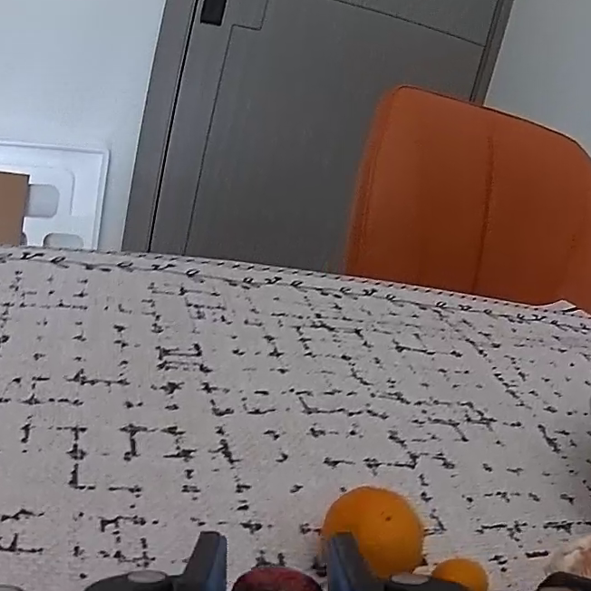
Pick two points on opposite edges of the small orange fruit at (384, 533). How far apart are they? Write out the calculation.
True size ≈ 3.7 cm
Edges: (327, 515), (422, 545)
Apparent size = √((422 - 327)² + (545 - 515)²) = 100 px
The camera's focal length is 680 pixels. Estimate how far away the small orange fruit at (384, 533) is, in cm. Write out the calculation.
Distance = focal length · true size / apparent size = 680 · 3.7 / 100 = 25.2 cm
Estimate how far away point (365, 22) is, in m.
1.519
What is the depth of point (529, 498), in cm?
32.1
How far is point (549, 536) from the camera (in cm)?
29.8
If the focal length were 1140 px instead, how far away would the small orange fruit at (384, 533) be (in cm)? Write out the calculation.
Distance = focal length · true size / apparent size = 1140 · 3.7 / 100 = 42.2 cm
